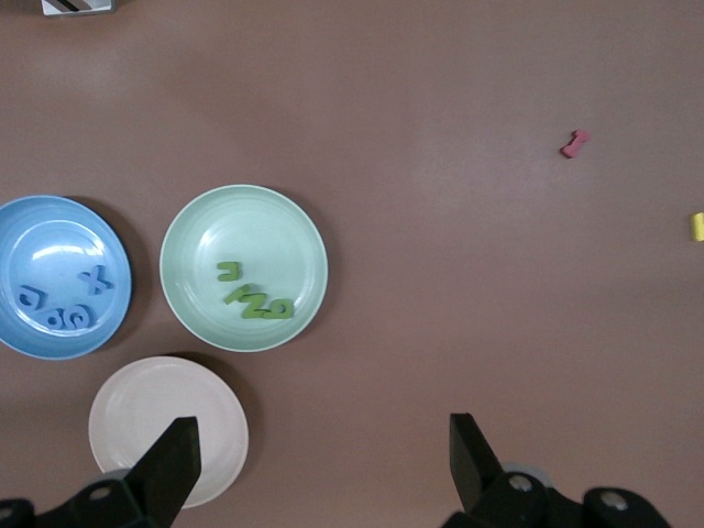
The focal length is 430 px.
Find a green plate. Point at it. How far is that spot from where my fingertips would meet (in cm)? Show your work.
Where the fingertips would meet: at (326, 420), depth ≈ 16.4 cm
Green plate: at (250, 226), depth ≈ 51.5 cm
Ahead = object depth - fingertip depth = 51.5 - 16.4 = 35.1 cm
Right of the fingertips ≈ -11.5 cm
Down from the fingertips ≈ -10.8 cm
Total distance = √(ahead² + right² + down²) = √(35.1² + (-11.5)² + (-10.8)²) = 38.5 cm
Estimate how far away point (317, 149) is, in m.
0.510
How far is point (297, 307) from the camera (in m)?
0.522
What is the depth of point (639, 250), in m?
0.516
